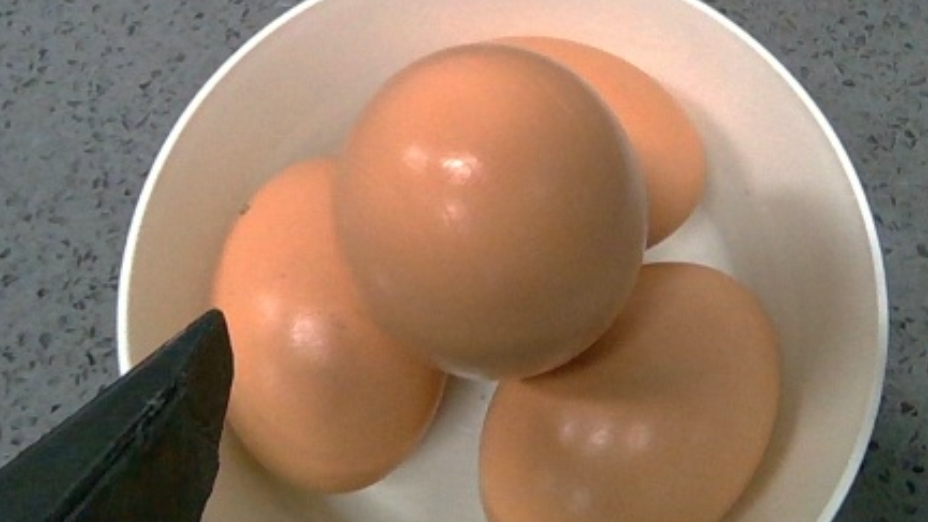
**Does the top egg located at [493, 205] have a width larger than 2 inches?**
no

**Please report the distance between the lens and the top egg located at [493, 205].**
3.9 inches

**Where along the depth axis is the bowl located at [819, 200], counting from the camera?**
5.5 inches

